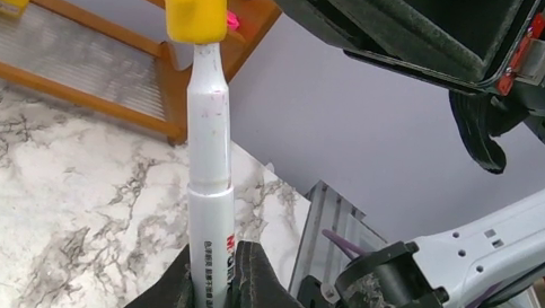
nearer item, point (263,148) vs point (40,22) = point (40,22)
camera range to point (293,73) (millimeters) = 694
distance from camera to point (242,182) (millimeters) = 628
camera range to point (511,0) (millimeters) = 115
